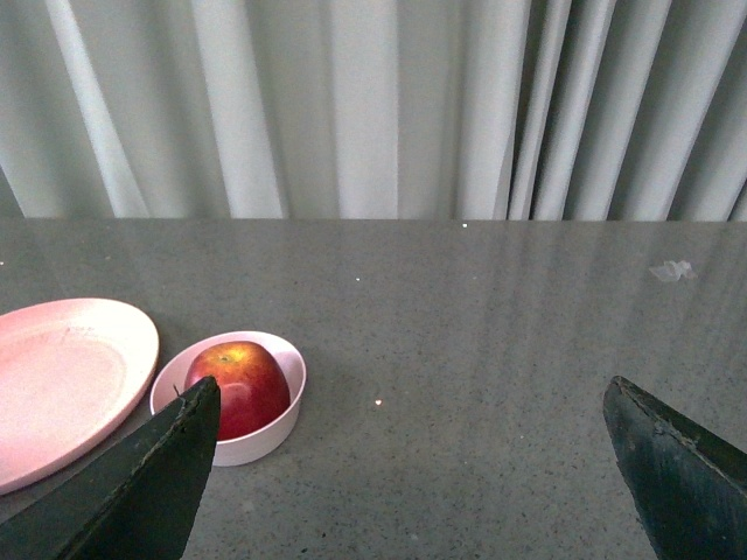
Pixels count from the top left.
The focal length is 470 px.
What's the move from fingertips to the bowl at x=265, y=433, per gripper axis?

8.7 centimeters left / 19.2 centimeters down / 16.1 centimeters forward

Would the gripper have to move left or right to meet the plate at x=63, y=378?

left

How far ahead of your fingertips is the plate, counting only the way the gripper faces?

25.2 centimeters

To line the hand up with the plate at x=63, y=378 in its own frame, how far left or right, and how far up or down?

29.9 centimeters left / 22.1 centimeters down

